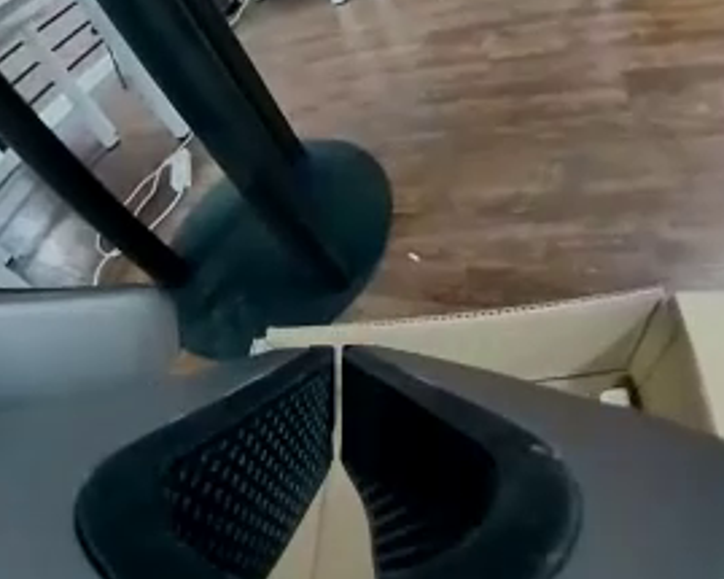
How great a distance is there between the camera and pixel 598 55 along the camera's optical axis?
2.527 feet

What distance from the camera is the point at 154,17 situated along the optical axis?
1.012 feet

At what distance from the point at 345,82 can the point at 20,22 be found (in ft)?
3.157

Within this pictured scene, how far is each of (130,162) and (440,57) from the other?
1.154 metres

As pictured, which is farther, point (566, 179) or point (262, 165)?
point (566, 179)

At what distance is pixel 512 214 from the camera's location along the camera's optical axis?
674 mm

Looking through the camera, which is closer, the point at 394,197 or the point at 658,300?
the point at 658,300

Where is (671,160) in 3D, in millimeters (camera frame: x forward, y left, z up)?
(595, -541, 185)

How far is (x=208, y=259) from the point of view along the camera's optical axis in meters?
0.876

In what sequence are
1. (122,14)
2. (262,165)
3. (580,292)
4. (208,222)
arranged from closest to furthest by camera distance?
(122,14) < (262,165) < (580,292) < (208,222)

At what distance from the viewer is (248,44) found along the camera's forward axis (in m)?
1.558

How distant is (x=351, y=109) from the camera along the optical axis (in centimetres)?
99.7

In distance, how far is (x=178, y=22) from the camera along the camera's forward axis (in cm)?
32.7

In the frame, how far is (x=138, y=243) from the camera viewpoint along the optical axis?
2.494 ft

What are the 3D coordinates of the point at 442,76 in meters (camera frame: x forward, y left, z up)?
(0.933, -0.216, 0.529)

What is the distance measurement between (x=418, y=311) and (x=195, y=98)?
0.450m

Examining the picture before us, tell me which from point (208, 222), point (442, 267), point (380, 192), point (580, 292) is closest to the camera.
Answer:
point (580, 292)

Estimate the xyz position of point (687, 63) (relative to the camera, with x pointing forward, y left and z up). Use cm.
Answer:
(66.2, -72.4, 42.6)

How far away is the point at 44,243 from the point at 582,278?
1.636 meters

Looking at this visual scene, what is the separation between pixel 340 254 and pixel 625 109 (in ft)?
2.051

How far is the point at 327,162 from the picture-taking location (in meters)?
0.906

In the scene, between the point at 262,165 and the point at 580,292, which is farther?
the point at 580,292

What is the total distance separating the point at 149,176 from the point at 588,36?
4.507 feet
